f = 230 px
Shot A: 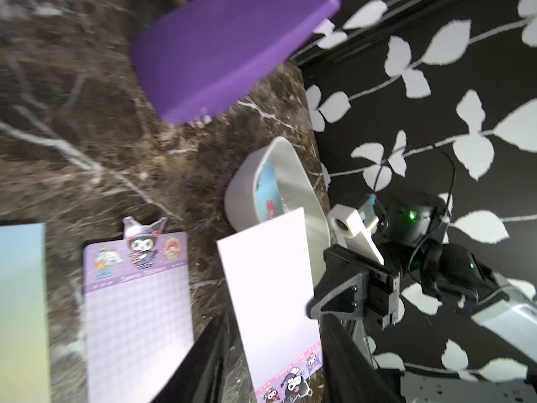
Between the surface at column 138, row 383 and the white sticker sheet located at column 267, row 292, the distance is 13.2 cm.
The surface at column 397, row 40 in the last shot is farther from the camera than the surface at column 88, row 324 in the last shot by 41.6 cm.
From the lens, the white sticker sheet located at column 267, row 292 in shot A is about 23.2 cm away.
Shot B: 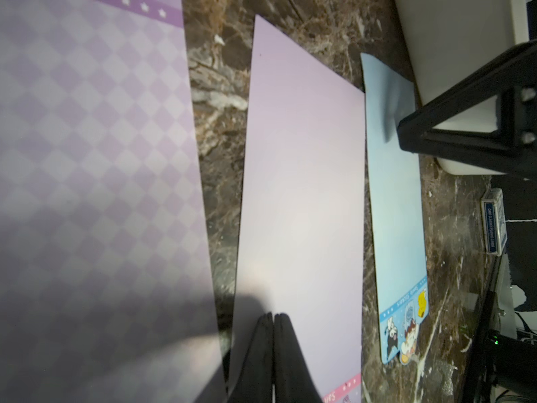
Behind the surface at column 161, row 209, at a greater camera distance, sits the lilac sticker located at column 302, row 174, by 4.1 cm.
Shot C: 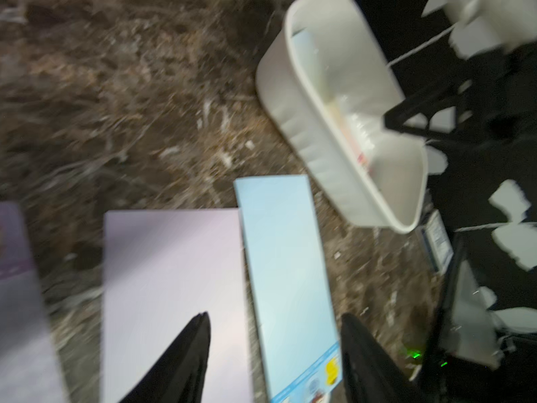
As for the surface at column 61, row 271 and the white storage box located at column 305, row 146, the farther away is the white storage box located at column 305, row 146.
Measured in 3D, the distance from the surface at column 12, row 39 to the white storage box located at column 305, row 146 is 21.6 cm.
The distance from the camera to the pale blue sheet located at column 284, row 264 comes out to 22.0 cm.
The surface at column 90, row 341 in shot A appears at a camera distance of 18.0 cm.
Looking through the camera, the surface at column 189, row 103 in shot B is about 8.0 cm away.
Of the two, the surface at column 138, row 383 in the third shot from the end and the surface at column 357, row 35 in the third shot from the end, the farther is the surface at column 357, row 35 in the third shot from the end.
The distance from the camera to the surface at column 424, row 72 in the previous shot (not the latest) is 20.1 cm.
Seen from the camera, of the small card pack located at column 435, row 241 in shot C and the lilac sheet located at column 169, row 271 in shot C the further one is the small card pack.
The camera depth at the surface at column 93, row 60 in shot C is 14.9 cm.
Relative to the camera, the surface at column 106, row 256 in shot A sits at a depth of 19.5 cm.
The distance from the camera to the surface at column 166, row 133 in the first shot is 26.1 cm.
